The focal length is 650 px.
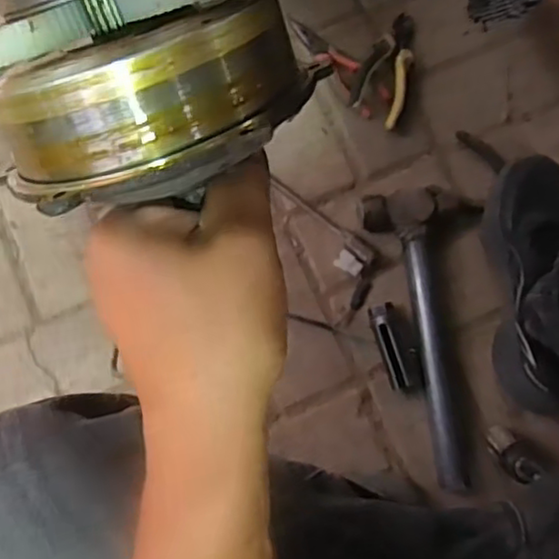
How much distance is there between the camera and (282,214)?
0.720m

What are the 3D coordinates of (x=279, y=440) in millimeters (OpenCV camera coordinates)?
(-1, 169, 691)

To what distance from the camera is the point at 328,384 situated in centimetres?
70.1

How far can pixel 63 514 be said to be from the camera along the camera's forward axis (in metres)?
0.255

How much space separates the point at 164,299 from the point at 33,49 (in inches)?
3.38

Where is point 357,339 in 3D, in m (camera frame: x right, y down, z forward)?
(0.084, 0.064, 0.708)

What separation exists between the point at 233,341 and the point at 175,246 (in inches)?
1.45

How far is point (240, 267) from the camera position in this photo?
0.707 ft

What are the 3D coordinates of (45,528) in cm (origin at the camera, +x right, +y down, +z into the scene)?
(-9.0, 9.6, 25.1)

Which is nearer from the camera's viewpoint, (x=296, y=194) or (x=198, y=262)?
(x=198, y=262)

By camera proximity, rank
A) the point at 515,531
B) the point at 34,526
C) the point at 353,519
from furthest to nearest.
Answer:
the point at 515,531 > the point at 353,519 > the point at 34,526

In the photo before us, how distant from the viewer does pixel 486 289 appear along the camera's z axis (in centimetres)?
72.5

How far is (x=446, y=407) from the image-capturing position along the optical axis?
26.76 inches

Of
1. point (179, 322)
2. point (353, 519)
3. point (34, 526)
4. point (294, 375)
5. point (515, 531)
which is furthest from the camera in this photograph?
point (294, 375)

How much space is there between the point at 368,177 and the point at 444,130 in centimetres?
11.1

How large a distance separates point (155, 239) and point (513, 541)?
0.298 metres

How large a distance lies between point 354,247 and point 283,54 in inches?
19.92

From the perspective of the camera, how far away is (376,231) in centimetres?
71.3

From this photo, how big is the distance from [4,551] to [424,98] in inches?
25.99

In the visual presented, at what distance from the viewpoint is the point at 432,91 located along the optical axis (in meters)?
0.757

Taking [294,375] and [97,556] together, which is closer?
[97,556]

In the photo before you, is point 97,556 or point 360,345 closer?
point 97,556

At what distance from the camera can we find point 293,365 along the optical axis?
69.5 centimetres
